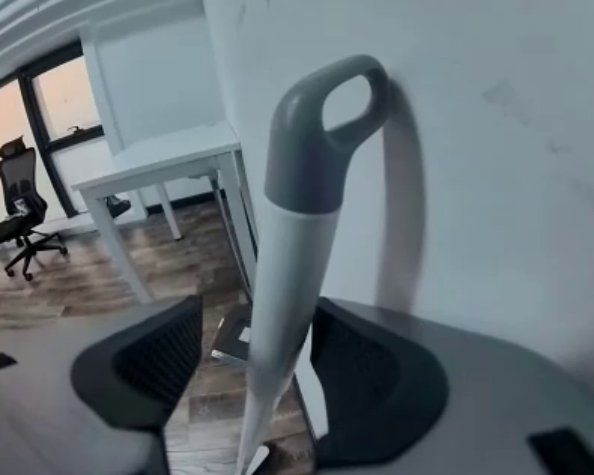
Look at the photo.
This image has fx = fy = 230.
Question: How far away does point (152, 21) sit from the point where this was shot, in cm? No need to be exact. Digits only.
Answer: 101

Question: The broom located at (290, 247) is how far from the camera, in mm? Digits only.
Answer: 71

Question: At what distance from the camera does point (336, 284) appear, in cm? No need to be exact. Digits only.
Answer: 15

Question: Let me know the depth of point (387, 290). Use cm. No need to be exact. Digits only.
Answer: 9

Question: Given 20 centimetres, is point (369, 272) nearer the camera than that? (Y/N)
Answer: Y

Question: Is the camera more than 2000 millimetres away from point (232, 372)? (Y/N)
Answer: N

